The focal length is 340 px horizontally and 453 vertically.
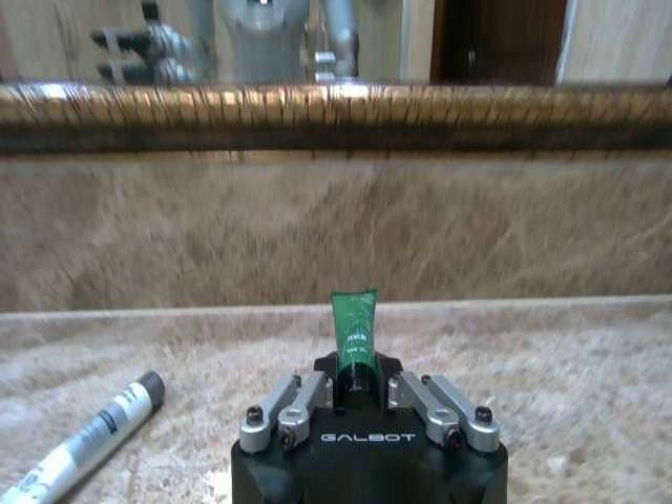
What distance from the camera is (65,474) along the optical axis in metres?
0.211

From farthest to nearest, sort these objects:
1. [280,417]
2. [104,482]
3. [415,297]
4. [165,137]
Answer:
1. [415,297]
2. [165,137]
3. [104,482]
4. [280,417]

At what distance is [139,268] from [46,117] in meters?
0.129

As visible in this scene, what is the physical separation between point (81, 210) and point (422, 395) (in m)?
0.365

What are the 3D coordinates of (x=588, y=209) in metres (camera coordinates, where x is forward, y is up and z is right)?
(0.375, 0.042, 0.275)

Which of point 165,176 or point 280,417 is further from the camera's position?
point 165,176

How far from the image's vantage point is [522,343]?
0.344 m

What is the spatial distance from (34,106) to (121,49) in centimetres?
63.4

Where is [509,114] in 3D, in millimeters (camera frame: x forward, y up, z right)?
(338, 108, 169)

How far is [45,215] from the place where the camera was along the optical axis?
344 mm

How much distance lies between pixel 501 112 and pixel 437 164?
0.232ft

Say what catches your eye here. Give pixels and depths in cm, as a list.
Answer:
- small green tube (354, 327): 23.3 cm
- white tube (90, 446): 22.4 cm

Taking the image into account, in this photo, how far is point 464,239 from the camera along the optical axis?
377mm

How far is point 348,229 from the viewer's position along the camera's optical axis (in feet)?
1.201

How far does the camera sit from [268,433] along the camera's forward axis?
0.127 meters

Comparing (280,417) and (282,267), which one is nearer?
(280,417)

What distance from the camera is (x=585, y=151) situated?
360 millimetres

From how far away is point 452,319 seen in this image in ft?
1.232
